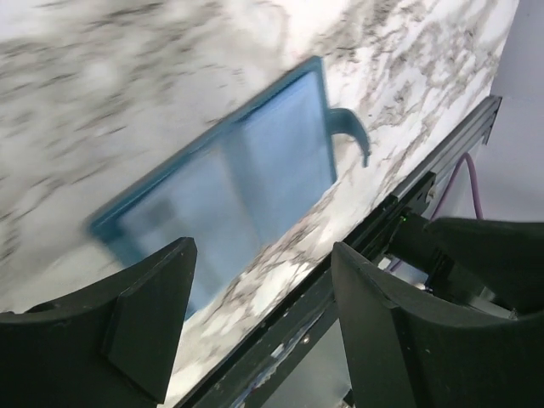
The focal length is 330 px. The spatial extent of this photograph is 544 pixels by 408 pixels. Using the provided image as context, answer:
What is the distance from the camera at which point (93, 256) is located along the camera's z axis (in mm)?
152

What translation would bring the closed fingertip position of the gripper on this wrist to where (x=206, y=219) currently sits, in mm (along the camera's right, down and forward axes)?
(-31, -12, 32)

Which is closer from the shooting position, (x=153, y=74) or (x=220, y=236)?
(x=153, y=74)

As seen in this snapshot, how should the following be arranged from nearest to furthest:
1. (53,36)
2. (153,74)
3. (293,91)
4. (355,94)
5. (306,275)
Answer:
(53,36) → (153,74) → (293,91) → (355,94) → (306,275)

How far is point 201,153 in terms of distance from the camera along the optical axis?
6.46 inches

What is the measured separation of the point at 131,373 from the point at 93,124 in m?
0.092

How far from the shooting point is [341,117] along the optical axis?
22.8cm

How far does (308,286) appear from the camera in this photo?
352 mm

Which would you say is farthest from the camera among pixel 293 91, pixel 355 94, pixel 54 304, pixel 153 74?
pixel 355 94

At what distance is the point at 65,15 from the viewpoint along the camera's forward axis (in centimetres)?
10.7

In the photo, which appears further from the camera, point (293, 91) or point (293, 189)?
point (293, 189)

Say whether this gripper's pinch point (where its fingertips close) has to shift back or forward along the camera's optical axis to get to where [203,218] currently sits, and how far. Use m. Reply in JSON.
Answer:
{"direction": "forward", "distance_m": 0.030}

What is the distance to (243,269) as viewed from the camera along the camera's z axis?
225 mm

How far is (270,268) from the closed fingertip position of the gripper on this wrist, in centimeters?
12.5

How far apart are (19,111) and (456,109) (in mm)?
466

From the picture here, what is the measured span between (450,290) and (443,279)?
1.4 centimetres

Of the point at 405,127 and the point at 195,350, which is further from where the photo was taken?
the point at 405,127

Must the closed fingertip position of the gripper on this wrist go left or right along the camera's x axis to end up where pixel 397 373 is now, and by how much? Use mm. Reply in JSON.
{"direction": "right", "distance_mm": 32}

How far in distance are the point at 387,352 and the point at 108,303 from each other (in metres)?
0.066

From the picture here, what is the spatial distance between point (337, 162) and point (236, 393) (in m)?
0.248

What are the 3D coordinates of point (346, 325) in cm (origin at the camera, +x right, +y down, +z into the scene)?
(2.6, 4.2, 11.8)

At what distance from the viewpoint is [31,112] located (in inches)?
4.42

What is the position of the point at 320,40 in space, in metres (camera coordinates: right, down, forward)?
(0.028, -0.100, 0.197)

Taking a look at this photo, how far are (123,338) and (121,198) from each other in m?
0.081

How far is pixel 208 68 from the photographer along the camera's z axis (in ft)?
0.501

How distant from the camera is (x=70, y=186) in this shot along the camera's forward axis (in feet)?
0.432

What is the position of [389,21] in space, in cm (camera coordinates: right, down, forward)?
(8.3, -13.5, 23.8)
